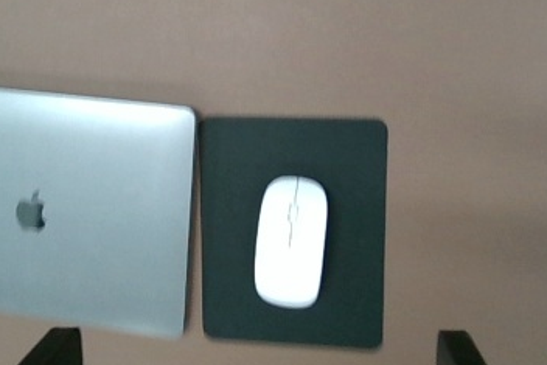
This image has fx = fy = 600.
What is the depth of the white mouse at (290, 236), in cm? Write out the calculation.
Real size ~ 11.3 cm
Opposite edges: (285, 306), (296, 177)
Size in pixels = sqrt((296 - 285)**2 + (306 - 177)**2) = 129 px
Distance from the camera = focal length * real size / size in pixels = 600 * 11.3 / 129 = 52.6 cm
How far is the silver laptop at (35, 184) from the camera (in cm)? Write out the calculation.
Real size ~ 21.2 cm
Opposite edges: (23, 313), (44, 94)
Size in pixels = sqrt((44 - 23)**2 + (313 - 94)**2) = 220 px
Distance from the camera = focal length * real size / size in pixels = 600 * 21.2 / 220 = 57.8 cm
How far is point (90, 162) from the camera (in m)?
0.540
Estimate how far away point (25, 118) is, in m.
0.545
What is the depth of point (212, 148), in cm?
53.4
